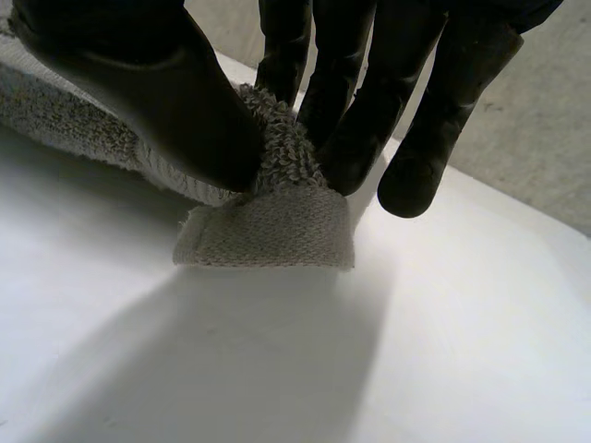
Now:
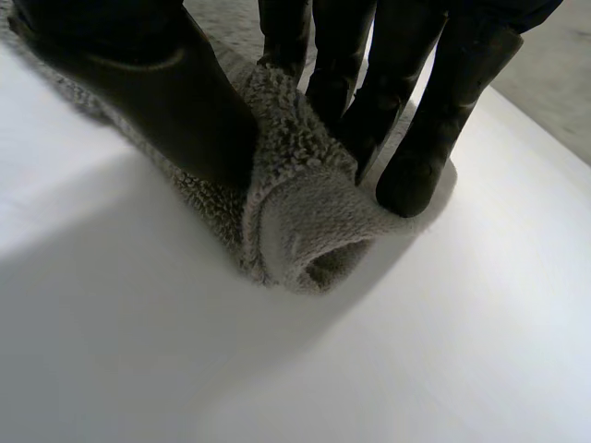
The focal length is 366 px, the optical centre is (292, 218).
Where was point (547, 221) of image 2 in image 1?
[521, 274]
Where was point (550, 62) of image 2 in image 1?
[470, 128]
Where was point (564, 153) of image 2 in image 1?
[506, 200]
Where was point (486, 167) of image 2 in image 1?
[455, 238]
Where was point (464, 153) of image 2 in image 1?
[434, 230]
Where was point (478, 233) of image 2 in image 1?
[476, 309]
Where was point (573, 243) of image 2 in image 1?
[549, 289]
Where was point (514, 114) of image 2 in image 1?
[455, 175]
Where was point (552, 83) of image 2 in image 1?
[477, 144]
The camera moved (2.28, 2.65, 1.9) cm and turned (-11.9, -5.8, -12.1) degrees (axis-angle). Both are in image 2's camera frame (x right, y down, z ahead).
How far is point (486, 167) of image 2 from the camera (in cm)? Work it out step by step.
Same point in image 1: (455, 238)
Lens distortion: small
Corrected for the turn = (455, 238) rotated by (11.9, 5.8, 12.1) degrees = (501, 201)
Disparity in y = 201 − 167 = 34 px
Pixels from centre = 201 − 218 = -17 px
Depth = (focal length × move down − pixels from centre × move ahead) ÷ disparity = (366 × 2.65 − (-17) × 1.9) ÷ 34 = (969.9 − (-32.3)) ÷ 34 = 1002.2 ÷ 34 = 29.5 cm
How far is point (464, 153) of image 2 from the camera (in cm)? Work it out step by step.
Same point in image 1: (434, 230)
Lens distortion: small
Corrected for the turn = (434, 230) rotated by (11.9, 5.8, 12.1) degrees = (482, 188)
Disparity in y = 188 − 153 = 35 px
Pixels from centre = 188 − 218 = -30 px
Depth = (focal length × move down − pixels from centre × move ahead) ÷ disparity = (366 × 2.65 − (-30) × 1.9) ÷ 35 = (969.9 − (-57)) ÷ 35 = 1026.9 ÷ 35 = 29.3 cm
